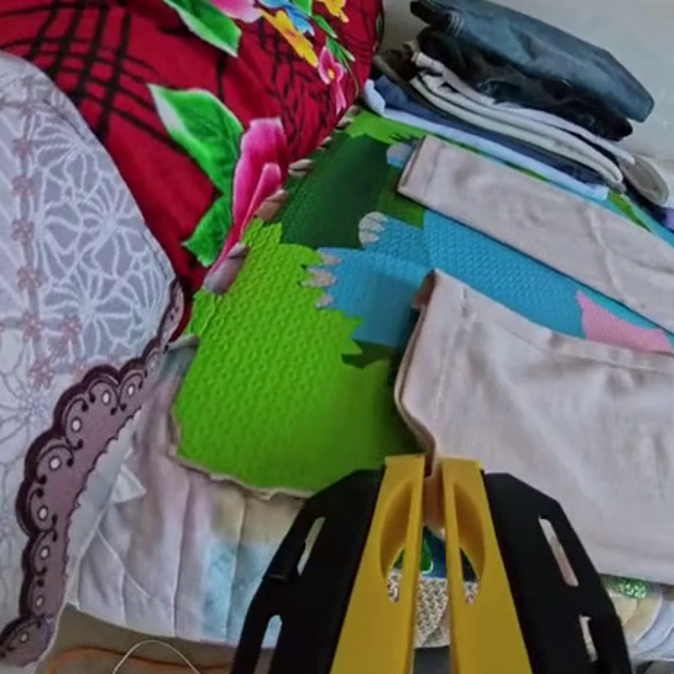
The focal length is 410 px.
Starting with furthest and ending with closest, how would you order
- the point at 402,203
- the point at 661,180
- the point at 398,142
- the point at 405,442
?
the point at 661,180
the point at 398,142
the point at 402,203
the point at 405,442

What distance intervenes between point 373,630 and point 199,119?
0.27 meters

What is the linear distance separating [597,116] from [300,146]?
0.56 meters

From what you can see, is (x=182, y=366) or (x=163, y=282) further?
(x=182, y=366)

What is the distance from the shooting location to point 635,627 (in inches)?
8.93

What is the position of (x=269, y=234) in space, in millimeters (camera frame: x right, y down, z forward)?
(-58, -88, 358)

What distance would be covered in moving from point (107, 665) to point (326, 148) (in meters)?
1.01

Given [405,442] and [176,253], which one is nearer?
[176,253]

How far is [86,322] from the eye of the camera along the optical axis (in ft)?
0.54

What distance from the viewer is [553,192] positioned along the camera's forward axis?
602 millimetres

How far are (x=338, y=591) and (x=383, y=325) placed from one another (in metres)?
0.26

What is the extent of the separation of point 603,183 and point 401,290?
0.59 m

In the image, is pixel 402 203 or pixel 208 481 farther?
pixel 402 203

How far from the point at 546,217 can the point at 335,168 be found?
29.5 cm

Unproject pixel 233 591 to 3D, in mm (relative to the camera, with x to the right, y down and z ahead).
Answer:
(-73, 152, 226)

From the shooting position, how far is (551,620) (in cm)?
5.5

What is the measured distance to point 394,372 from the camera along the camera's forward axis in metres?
0.29

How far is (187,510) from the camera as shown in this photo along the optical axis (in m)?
0.23

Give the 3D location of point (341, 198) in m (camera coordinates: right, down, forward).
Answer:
(0.000, -0.143, 0.428)

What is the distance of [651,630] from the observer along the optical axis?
0.23 m

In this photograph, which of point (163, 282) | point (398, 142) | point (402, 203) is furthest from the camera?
point (398, 142)

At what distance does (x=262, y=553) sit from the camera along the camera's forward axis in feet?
0.75

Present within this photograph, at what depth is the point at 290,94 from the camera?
348 millimetres
